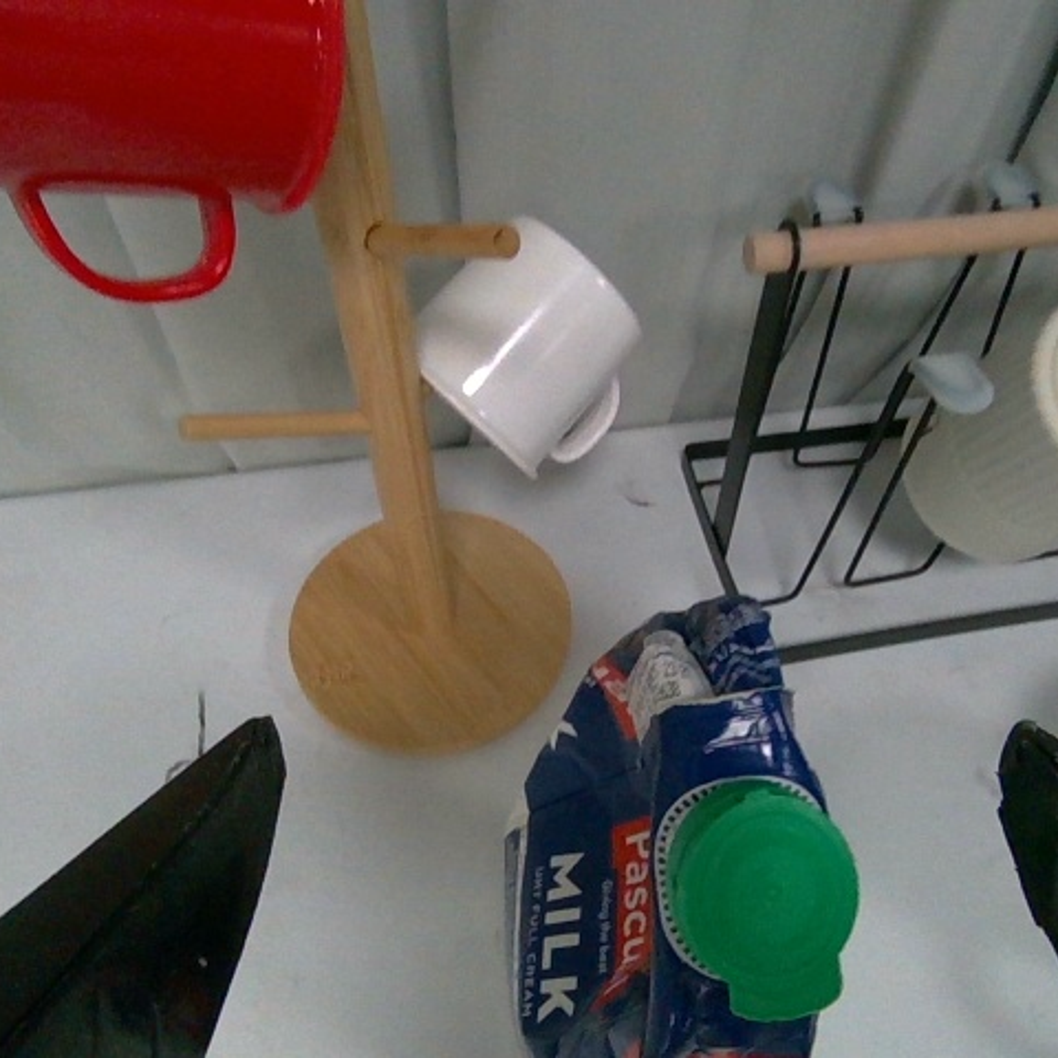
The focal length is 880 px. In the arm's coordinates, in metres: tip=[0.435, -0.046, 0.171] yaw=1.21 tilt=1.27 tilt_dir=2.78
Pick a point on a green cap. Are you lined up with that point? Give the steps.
Green cap: pixel (759, 900)
Going straight down, the gripper lands at: (575, 1009)
Error right in the image ~ 0.025 m
Error up in the image ~ -0.002 m
Image right, in the arm's axes = (cos(yaw), sin(yaw)) = (cos(1.21), sin(1.21)) = (0.353, 0.936)
Image up, in the arm's axes = (-sin(yaw), cos(yaw)) = (-0.936, 0.353)
Move = error right * image right + error up * image up = 0.025 * (0.353, 0.936) + (-0.002) * (-0.936, 0.353) = (0.011, 0.023) m
Goal = tip + move = (0.435, -0.046) + (0.011, 0.023) = (0.446, -0.023) m
Length of the move = sqrt(0.011**2 + 0.023**2) = 0.025 m
Lined up (within 0.02 m)? 0.025 >= 0.02, so no
